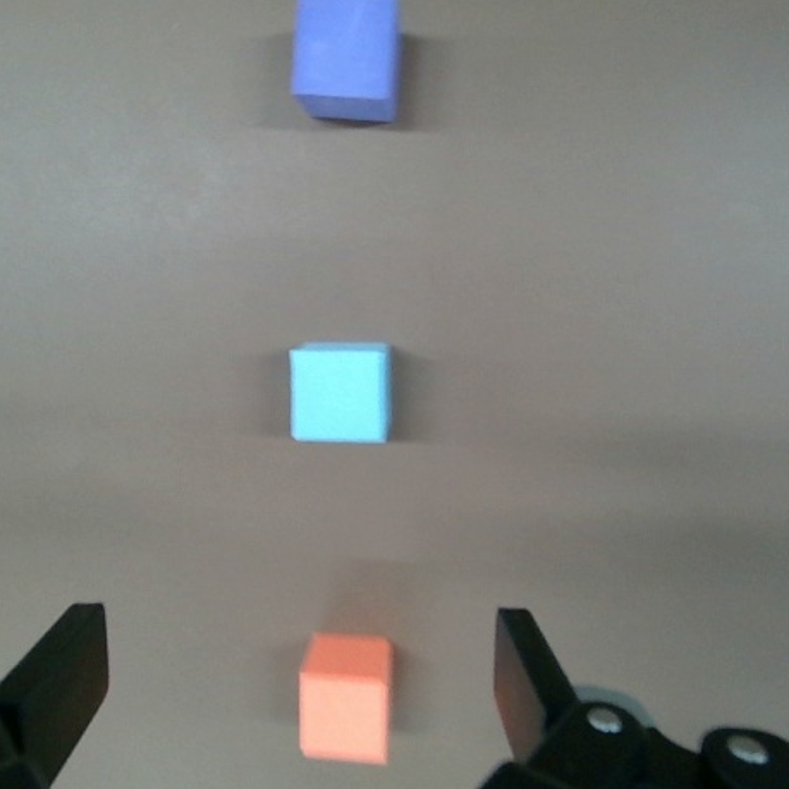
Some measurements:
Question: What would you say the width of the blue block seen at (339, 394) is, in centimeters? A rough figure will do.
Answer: Approx. 7 cm.

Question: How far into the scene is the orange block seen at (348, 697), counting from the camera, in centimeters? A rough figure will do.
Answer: Approx. 47 cm.

